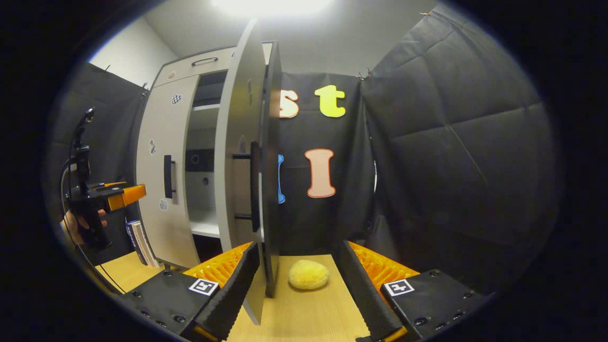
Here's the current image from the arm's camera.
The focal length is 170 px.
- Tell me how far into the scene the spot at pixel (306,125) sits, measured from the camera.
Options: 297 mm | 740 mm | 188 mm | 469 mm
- 297 mm
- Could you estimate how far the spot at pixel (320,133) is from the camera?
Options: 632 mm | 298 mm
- 298 mm
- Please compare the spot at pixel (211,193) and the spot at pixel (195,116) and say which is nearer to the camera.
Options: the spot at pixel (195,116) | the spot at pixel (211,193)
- the spot at pixel (195,116)
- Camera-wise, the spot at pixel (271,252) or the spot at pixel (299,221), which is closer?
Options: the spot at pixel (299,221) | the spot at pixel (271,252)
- the spot at pixel (271,252)
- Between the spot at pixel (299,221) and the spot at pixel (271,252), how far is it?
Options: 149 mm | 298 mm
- 149 mm
